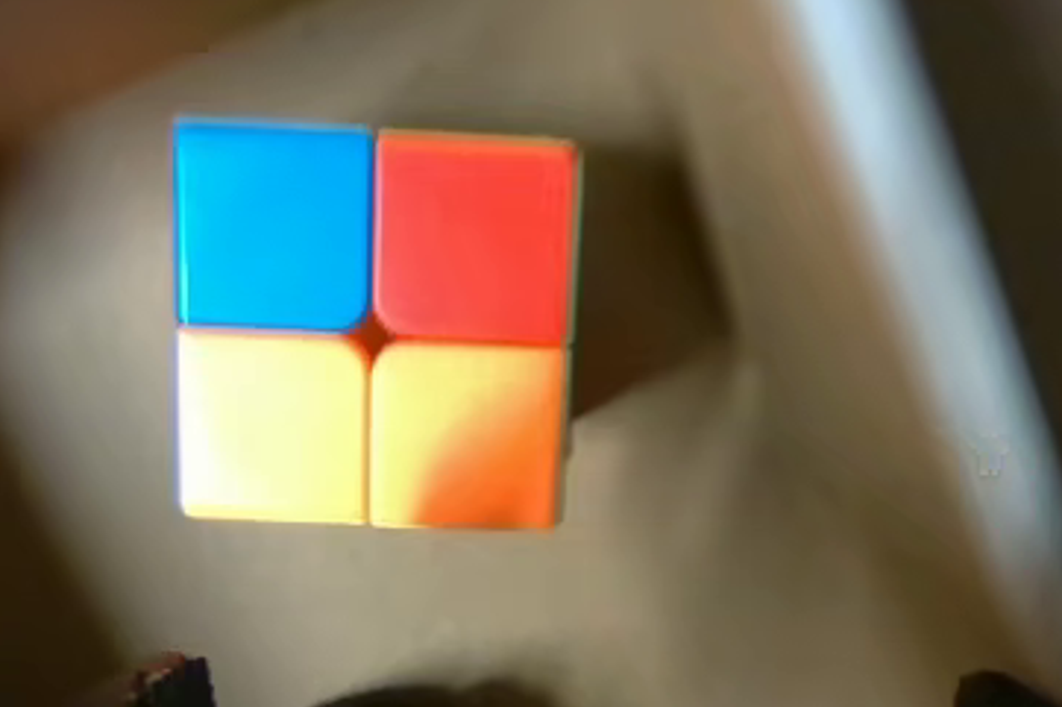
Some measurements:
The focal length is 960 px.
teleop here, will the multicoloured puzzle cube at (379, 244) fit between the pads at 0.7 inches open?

no

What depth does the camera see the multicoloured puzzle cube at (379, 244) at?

approximately 4.2 inches

